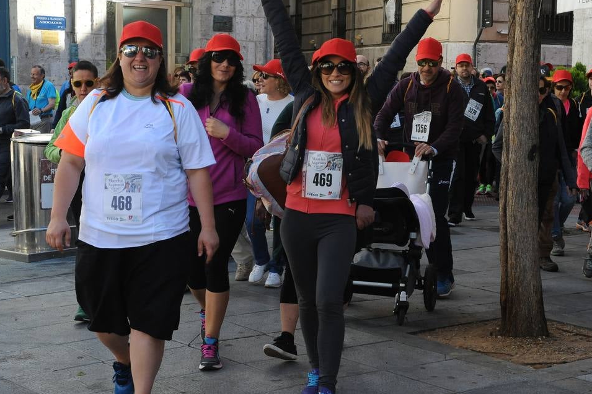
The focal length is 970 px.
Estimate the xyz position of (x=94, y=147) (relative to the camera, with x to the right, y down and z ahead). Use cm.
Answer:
(-94, -23, 453)

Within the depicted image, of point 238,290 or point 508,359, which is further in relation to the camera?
point 238,290

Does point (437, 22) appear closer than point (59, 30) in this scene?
No

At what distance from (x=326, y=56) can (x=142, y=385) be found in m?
1.90

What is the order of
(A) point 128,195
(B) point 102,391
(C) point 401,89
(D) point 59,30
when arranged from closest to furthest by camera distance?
(A) point 128,195 → (B) point 102,391 → (C) point 401,89 → (D) point 59,30

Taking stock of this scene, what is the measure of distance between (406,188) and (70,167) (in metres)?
2.90

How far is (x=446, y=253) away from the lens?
7.93 m

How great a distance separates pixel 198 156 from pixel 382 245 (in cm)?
308

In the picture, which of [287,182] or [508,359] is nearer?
[287,182]

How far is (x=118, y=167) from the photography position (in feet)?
14.8

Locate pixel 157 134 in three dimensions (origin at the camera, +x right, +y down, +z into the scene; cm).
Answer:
(-65, -29, 458)

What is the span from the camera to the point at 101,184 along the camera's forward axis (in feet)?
14.9

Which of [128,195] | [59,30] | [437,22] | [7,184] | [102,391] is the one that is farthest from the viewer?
[437,22]

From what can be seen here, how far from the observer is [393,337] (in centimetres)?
660

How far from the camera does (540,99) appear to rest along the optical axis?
9298 millimetres

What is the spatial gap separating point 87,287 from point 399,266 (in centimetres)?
290

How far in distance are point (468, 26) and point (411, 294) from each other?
18.2m

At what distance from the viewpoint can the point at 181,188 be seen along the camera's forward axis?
4.66 metres

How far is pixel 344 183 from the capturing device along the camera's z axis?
16.3ft

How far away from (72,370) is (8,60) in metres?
13.9

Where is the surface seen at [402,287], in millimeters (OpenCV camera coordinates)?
(769, 650, 6963)

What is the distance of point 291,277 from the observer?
5.76m

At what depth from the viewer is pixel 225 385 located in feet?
17.8
